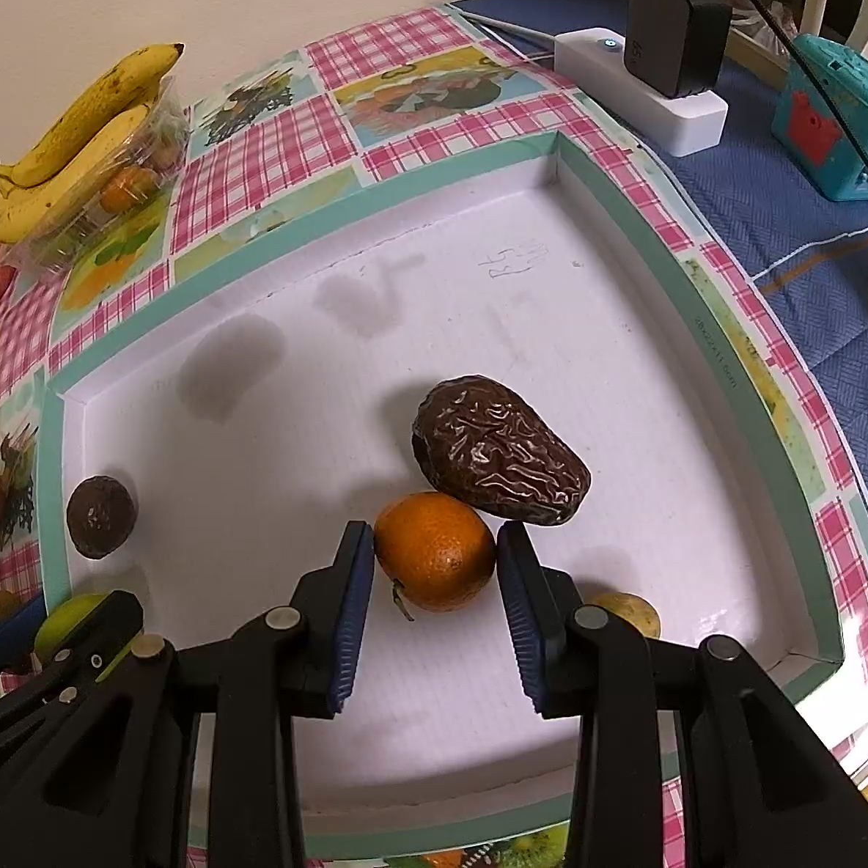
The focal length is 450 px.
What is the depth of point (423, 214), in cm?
18.2
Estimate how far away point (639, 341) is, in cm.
15.2
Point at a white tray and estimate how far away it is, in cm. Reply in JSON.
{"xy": [255, 419], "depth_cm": 17.3}
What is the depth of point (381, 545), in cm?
11.9
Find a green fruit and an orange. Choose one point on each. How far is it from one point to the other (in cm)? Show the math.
Green fruit: at (67, 614), depth: about 12.7 cm
Orange: at (434, 545), depth: about 11.2 cm
Difference in the image plane: about 15.8 cm
Depth difference = 12.7 - 11.2 = 1.5 cm
Straight-line distance = sqrt(difference in the image plane^2 + depth difference^2) = sqrt(15.8^2 + 1.5^2) = 15.9 cm
